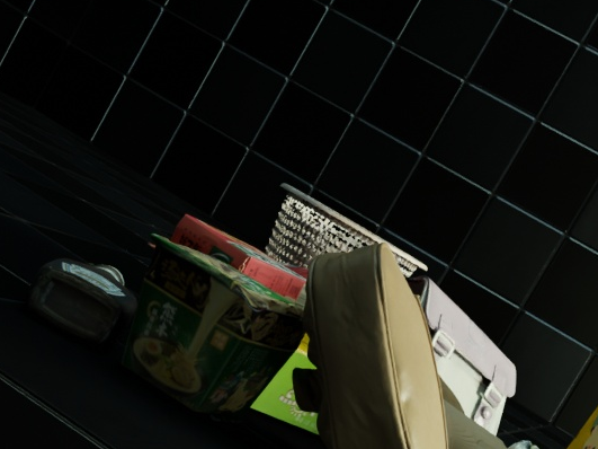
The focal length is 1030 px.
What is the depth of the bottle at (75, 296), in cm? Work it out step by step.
Edges: (40, 269), (133, 314)
Actual span ~ 8.7 cm
Apparent span = sqrt((133 - 40)**2 + (314 - 269)**2) = 103 px
Depth = focal length * actual span / apparent span = 1030 * 8.7 / 103 = 87.0 cm
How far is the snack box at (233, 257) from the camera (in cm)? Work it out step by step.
Edges: (176, 226), (304, 290)
Actual span ~ 14.0 cm
Apparent span = sqrt((304 - 176)**2 + (290 - 226)**2) = 143 px
Depth = focal length * actual span / apparent span = 1030 * 14.0 / 143 = 100.8 cm
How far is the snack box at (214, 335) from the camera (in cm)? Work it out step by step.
Edges: (144, 276), (291, 356)
Actual span ~ 13.2 cm
Apparent span = sqrt((291 - 144)**2 + (356 - 276)**2) = 167 px
Depth = focal length * actual span / apparent span = 1030 * 13.2 / 167 = 81.4 cm
